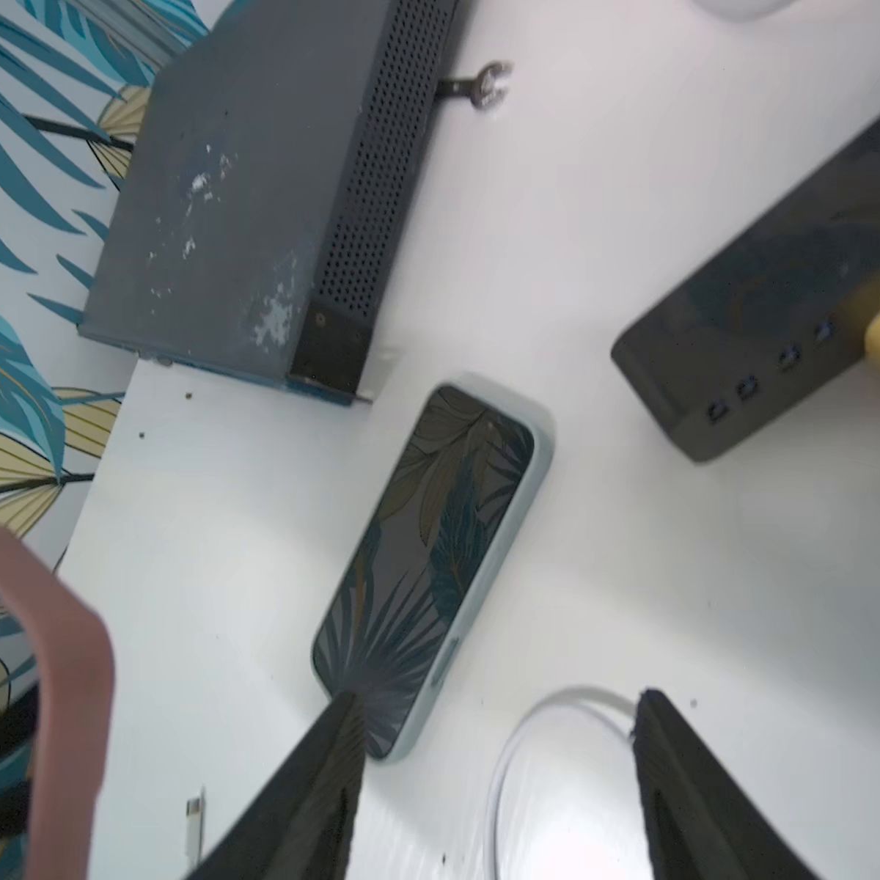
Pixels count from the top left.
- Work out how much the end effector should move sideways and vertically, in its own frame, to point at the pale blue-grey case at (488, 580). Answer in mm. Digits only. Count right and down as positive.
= (-5, 51)
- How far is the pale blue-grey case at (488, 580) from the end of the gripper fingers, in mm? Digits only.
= 105
